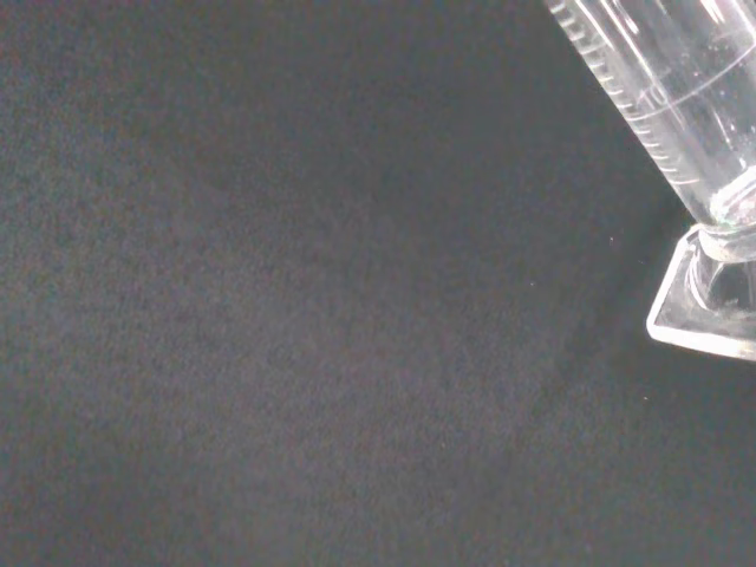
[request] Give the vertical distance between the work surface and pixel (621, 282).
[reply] 0 millimeters
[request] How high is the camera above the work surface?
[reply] 273 millimeters
